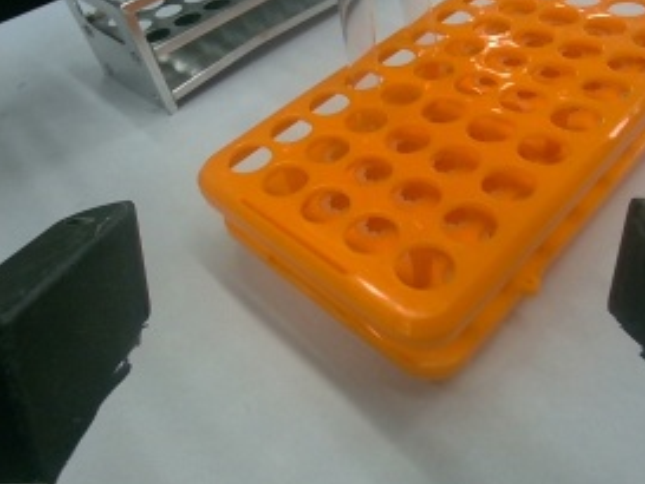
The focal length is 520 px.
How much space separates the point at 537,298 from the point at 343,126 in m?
0.103

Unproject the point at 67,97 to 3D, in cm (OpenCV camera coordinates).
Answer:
(-18.4, -10.5, 37.4)

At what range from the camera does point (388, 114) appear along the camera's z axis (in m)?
0.210

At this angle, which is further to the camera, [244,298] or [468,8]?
[468,8]

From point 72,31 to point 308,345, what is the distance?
40.0 centimetres

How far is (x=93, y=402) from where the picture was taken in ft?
0.259

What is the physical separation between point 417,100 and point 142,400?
0.543 feet

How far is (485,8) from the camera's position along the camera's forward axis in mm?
253

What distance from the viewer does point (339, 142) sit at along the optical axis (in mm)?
206

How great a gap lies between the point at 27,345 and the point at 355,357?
0.142 meters

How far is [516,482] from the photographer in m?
0.157

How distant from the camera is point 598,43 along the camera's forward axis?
8.53 inches

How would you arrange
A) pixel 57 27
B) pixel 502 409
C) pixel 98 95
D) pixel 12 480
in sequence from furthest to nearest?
pixel 57 27, pixel 98 95, pixel 502 409, pixel 12 480

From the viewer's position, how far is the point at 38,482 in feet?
0.225

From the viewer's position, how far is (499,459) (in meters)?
0.162

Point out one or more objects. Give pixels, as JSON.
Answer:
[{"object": "metal rack", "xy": [183, 3]}]

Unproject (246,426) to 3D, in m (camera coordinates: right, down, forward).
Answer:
(-0.027, 0.065, 0.185)

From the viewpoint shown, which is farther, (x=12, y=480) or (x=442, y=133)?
(x=442, y=133)
